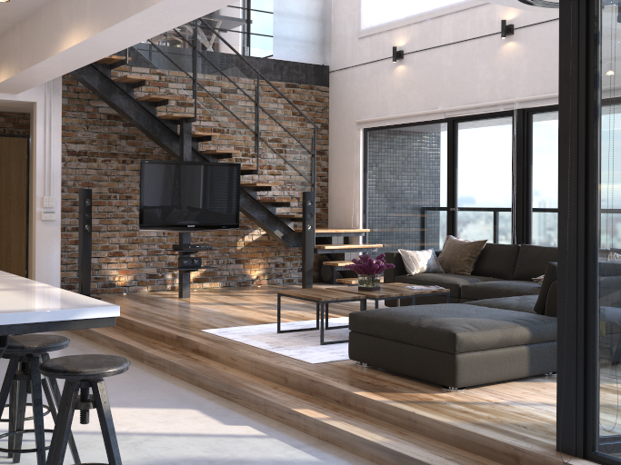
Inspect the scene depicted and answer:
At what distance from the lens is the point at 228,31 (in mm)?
10161

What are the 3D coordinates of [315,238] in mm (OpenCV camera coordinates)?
(53, 69, 9664)

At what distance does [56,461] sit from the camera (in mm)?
3059

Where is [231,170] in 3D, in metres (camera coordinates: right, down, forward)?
(-0.89, -0.70, 9.05)

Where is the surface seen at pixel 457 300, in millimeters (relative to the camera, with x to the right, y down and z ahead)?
(1323, 607, 7305)

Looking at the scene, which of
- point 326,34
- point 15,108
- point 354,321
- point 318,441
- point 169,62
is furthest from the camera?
point 326,34

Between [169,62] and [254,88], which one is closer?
[169,62]

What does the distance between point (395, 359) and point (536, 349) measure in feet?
2.80

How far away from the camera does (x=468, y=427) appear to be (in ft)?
12.7

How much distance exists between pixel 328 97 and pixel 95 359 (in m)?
8.15

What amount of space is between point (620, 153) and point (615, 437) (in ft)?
3.79

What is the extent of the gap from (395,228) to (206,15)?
11.6ft

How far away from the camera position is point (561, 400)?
3.50 meters

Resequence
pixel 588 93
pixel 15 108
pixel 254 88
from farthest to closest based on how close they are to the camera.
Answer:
1. pixel 15 108
2. pixel 254 88
3. pixel 588 93

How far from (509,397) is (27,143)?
7.89 meters

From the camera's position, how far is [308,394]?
16.2 ft

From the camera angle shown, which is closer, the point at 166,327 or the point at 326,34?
the point at 166,327

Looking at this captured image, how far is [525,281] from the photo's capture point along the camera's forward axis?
23.7 feet

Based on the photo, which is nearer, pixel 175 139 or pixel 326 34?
pixel 175 139

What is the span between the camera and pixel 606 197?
334cm

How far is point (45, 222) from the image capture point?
8.86 meters

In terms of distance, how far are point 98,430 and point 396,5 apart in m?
6.92

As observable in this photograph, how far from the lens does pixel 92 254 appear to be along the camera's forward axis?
30.1 ft
